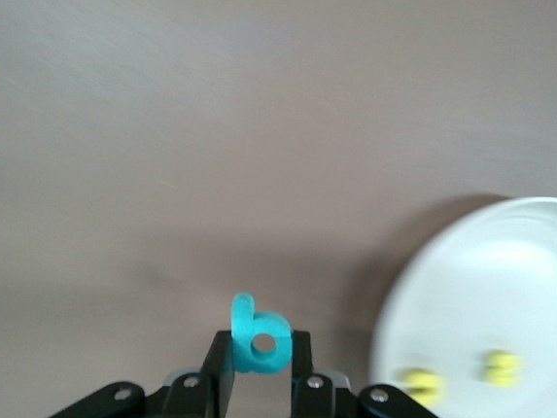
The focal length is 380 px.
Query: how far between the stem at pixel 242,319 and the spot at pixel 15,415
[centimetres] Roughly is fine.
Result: I get 18 centimetres.
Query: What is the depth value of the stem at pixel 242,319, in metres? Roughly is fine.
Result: 0.14 metres or so.
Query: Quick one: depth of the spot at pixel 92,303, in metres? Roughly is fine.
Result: The spot at pixel 92,303 sits about 0.22 metres away.
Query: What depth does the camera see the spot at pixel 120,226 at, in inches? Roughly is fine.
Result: 8 inches or so.
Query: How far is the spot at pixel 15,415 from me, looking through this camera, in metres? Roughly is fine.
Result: Around 0.22 metres.
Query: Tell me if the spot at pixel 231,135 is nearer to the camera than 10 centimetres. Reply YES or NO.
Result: NO
